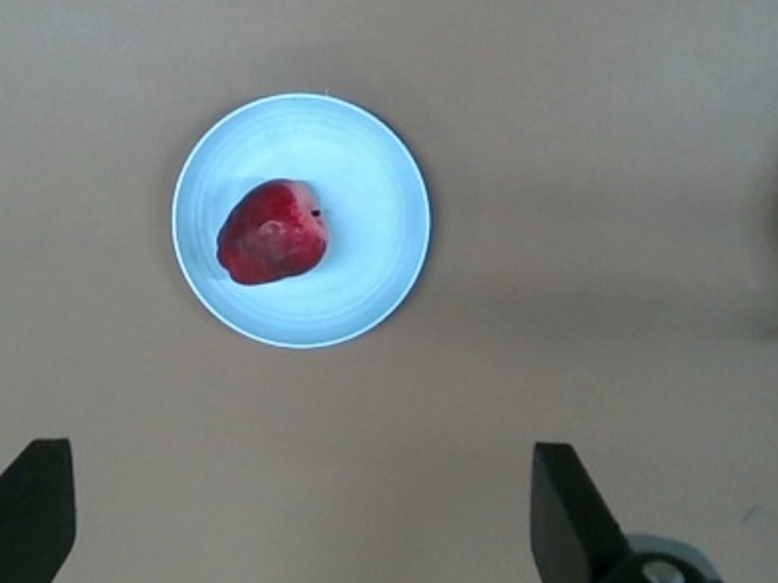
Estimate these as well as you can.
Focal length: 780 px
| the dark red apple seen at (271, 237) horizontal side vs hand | left |
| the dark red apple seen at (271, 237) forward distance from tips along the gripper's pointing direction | 39.5 cm |
